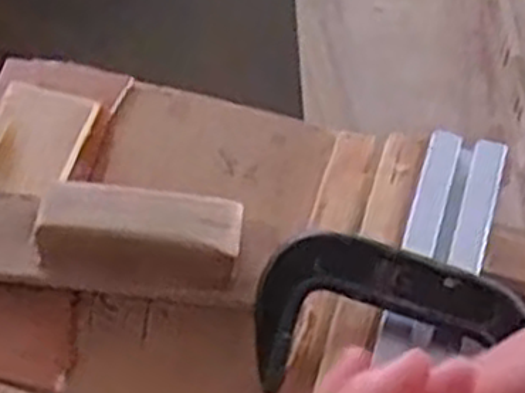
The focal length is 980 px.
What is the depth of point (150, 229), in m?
0.474
